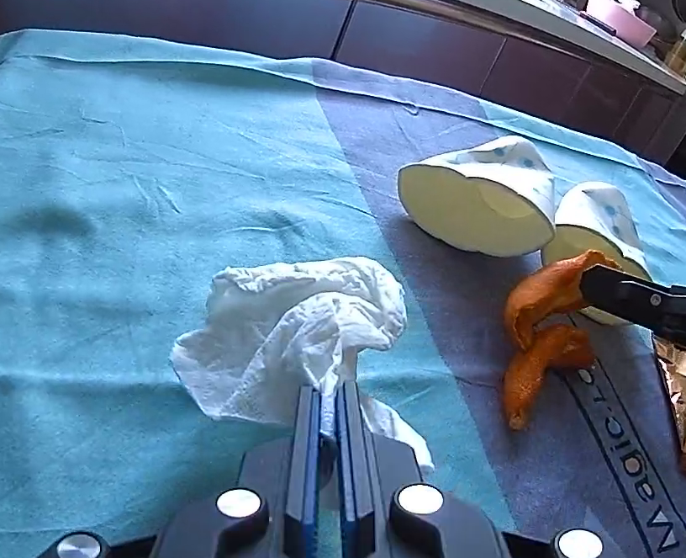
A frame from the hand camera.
depth at the surface at x=52, y=341: 15.4 cm
camera range to the surface at x=622, y=326: 29.3 cm
depth at the surface at x=303, y=39: 62.3 cm
farther from lens, the surface at x=529, y=394 or the surface at x=7, y=219: The surface at x=529, y=394
estimated depth of the surface at x=397, y=13: 66.2 cm
measured depth of the surface at x=308, y=37: 62.4 cm
true distance the surface at x=52, y=341 to the surface at x=7, y=219: 6.5 cm
